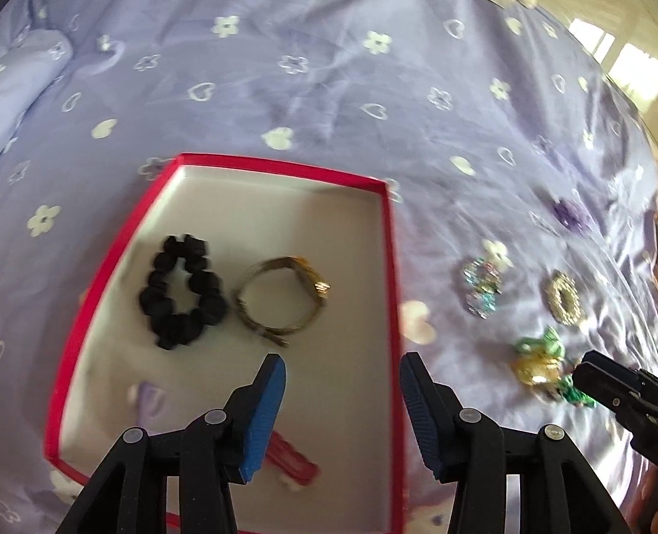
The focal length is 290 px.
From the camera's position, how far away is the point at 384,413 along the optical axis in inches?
6.53

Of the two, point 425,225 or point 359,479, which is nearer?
point 359,479

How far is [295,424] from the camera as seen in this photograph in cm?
15.7

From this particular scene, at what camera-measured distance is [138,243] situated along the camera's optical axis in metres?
0.211

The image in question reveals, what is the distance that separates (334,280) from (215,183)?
15.7 cm

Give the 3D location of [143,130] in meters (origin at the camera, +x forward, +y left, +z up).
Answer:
(0.286, 0.233, 0.174)

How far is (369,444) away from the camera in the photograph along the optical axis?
0.153 m

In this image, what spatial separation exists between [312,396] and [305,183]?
0.645ft

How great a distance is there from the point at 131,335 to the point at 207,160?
180mm

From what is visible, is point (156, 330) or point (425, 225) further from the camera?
point (425, 225)

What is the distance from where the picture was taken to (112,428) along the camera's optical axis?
127mm

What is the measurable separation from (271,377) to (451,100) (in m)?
0.515

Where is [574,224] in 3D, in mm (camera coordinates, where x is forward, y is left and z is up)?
(364, -410, 81)

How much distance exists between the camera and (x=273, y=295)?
0.212 meters

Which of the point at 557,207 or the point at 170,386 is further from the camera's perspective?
the point at 557,207

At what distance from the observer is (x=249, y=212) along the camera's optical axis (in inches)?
10.11

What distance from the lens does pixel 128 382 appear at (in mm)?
150

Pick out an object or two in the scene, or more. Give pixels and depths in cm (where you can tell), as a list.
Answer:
- black scrunchie (180, 293): 19.5 cm
- gold watch (285, 300): 21.1 cm
- red hair clip (292, 462): 13.4 cm
- purple hair tie (149, 395)
- red-rimmed box (390, 264): 21.8 cm
